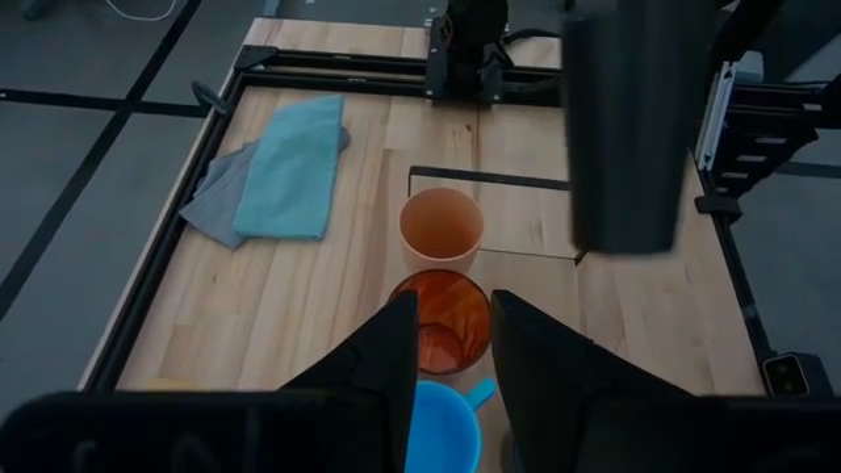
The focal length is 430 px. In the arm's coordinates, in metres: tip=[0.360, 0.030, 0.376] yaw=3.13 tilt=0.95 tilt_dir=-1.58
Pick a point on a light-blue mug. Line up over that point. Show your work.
Light-blue mug: at (444, 434)
Going straight down, the gripper lands: below the picture
Gap right in the picture ~ 0.007 m
Gap up in the picture ~ 0.020 m
Picture right, in the arm's axes = (cos(yaw), sin(yaw)) = (cos(3.13), sin(3.13)) = (-1.000, 0.012)
Picture up, in the arm's axes = (-sin(yaw), cos(yaw)) = (-0.012, -1.000)
Move = gap right * picture right + gap up * picture up = 0.007 * (-1.000, 0.012) + 0.020 * (-0.012, -1.000) = (-0.007, -0.020) m
Target = tip + move = (0.360, 0.030) + (-0.007, -0.020) = (0.353, 0.010) m
Distance to move = sqrt((-0.007)**2 + (-0.020)**2) = 0.021 m
Lined up before the move (within 0.02 m)? 0.021 >= 0.02, so no
